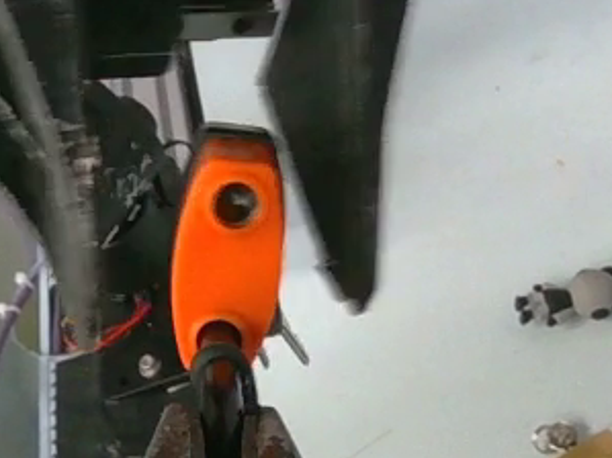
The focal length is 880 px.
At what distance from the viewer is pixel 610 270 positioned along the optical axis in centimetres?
49.8

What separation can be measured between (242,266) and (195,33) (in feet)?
0.302

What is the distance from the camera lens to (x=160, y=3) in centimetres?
21.3

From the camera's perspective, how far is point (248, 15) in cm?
23.1

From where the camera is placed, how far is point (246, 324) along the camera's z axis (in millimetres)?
161

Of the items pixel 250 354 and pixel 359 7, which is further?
pixel 359 7

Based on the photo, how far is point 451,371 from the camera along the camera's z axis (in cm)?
49.6

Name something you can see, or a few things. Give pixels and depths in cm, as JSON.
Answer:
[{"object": "panda charm", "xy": [596, 293], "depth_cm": 48.7}]

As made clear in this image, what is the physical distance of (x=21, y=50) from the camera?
160 mm

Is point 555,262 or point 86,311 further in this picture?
point 555,262

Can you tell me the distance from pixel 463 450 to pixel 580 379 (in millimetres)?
72

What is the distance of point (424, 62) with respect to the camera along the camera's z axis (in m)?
0.666

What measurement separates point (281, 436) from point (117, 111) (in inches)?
16.10

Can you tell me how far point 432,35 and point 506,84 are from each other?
84mm

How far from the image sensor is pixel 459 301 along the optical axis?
0.524m

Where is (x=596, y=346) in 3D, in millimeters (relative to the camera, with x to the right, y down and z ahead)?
(155, 64, 482)

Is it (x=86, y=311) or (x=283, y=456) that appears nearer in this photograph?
(x=283, y=456)

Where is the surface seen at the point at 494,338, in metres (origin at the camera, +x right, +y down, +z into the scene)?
(0.104, 0.063, 0.501)
